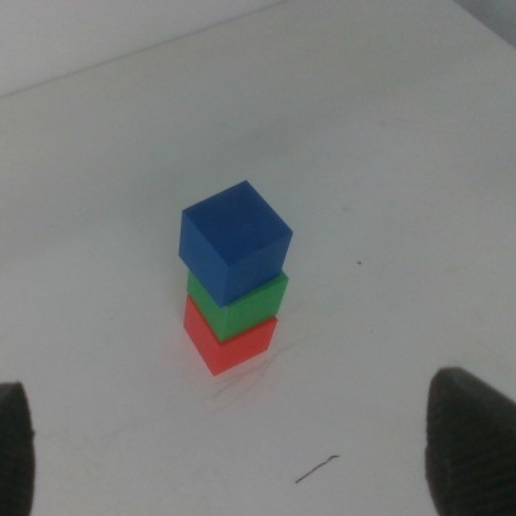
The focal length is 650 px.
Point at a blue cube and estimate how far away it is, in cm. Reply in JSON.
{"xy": [234, 242], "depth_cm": 40.0}
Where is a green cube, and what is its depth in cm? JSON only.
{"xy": [234, 317], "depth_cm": 44.1}
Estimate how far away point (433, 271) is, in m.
0.58
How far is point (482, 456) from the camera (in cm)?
9.7
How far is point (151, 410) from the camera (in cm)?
48.5
